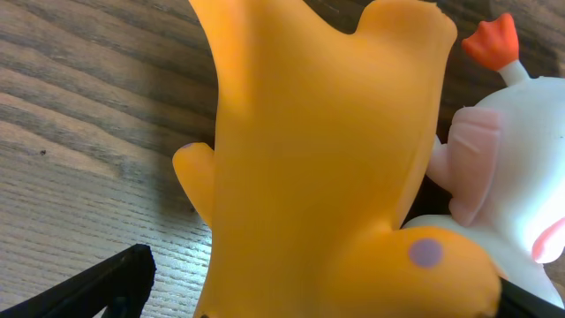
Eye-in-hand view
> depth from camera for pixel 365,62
6.9 cm
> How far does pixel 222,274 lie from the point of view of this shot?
8.2 cm
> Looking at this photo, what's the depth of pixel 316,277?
7.3 cm
